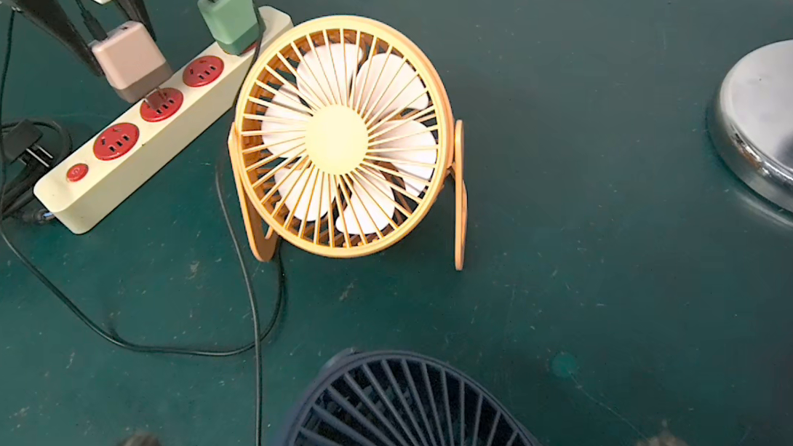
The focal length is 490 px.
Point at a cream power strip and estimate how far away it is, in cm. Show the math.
Pixel: (115, 163)
Edge pixels: (53, 213), (239, 55)
Apparent span = sqrt((239 - 53)^2 + (213 - 55)^2) = 244 px
Physical span: about 19.4 cm
Distance from the camera = focal length * physical span / apparent span = 490 * 19.4 / 244 = 39.0 cm
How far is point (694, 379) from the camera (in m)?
0.275
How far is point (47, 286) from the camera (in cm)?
36.0
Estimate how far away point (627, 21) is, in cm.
45.9
